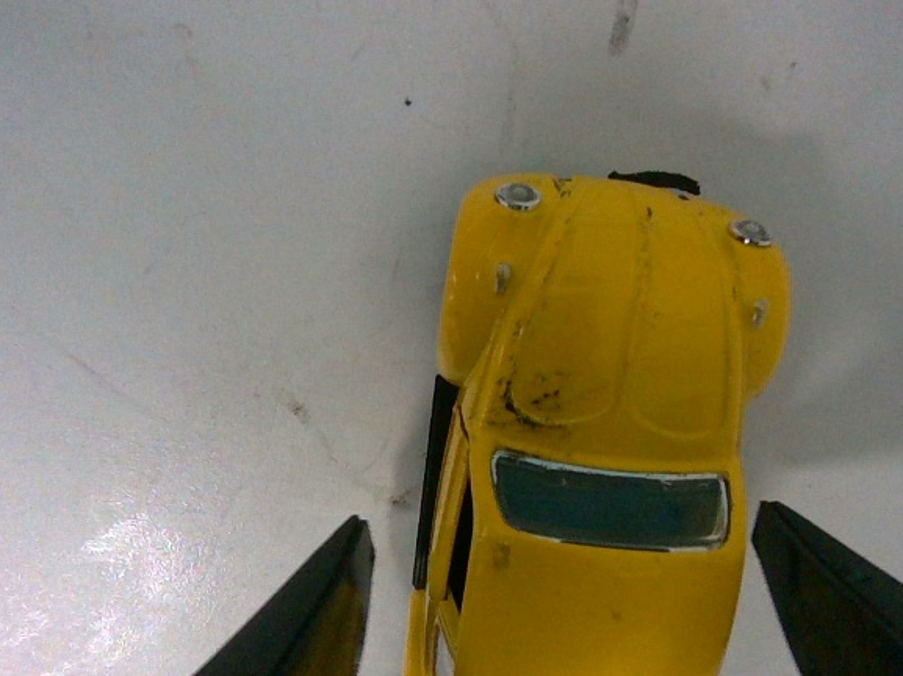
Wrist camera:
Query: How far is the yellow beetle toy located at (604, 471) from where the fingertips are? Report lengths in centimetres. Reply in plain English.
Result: Distance from the claw tips to the yellow beetle toy located at (604, 471) is estimated at 2.3 centimetres.
